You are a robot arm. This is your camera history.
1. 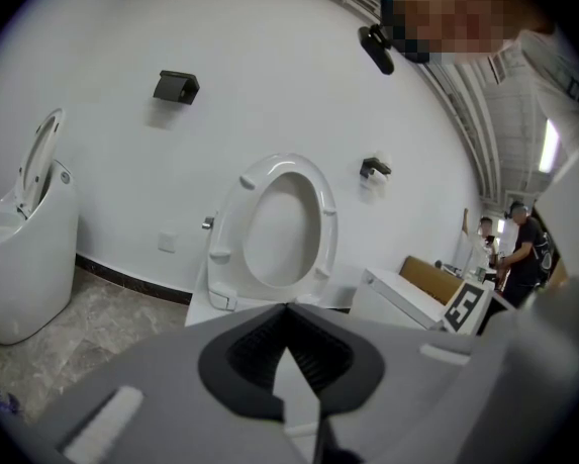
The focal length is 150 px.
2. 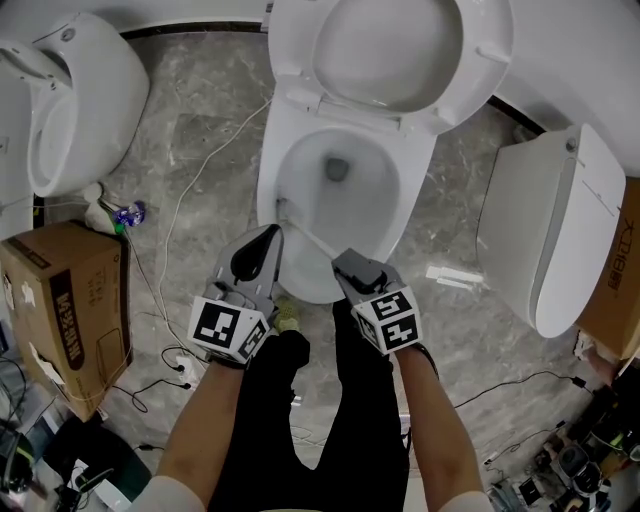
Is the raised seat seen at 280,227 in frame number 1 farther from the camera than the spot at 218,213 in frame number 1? yes
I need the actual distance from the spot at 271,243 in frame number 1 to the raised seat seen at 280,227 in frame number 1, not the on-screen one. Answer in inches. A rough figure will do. approximately 2 in
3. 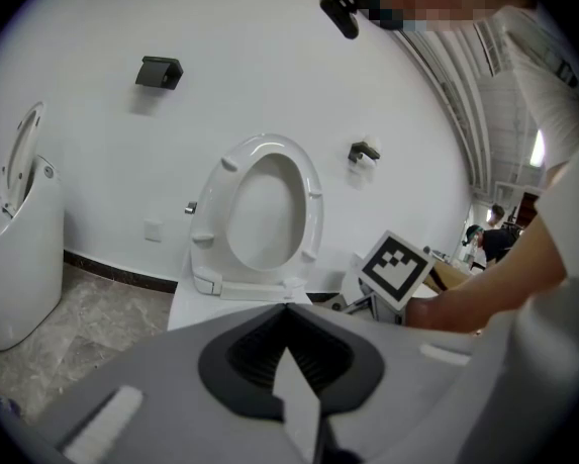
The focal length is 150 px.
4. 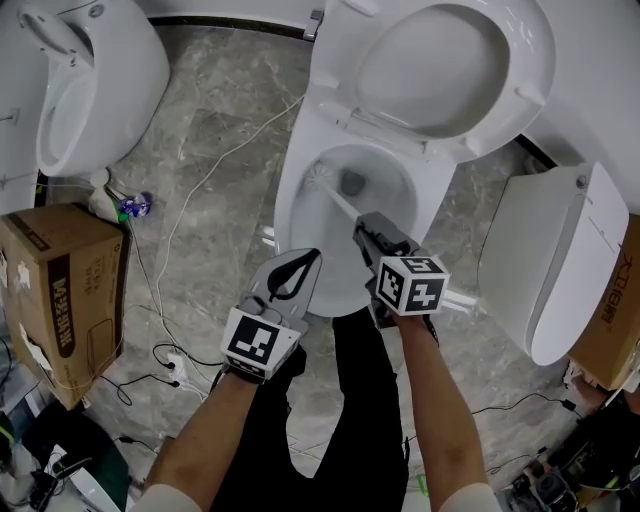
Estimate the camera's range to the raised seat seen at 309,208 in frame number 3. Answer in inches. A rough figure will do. approximately 17 in
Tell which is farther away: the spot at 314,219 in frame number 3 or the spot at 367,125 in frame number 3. the spot at 367,125 in frame number 3
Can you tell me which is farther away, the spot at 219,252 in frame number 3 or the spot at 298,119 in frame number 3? the spot at 298,119 in frame number 3
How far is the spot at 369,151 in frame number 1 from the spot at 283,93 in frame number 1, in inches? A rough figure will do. approximately 24 in
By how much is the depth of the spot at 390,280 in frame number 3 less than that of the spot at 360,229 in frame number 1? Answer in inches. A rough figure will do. 32 in
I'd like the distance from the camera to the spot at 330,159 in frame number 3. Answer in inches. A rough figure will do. approximately 31 in
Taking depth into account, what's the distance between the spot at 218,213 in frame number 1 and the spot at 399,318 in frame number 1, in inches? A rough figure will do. approximately 33 in
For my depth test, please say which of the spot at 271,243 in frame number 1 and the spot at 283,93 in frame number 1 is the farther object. the spot at 283,93 in frame number 1
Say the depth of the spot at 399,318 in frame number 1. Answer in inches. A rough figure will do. approximately 23 in
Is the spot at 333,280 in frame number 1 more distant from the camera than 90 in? no
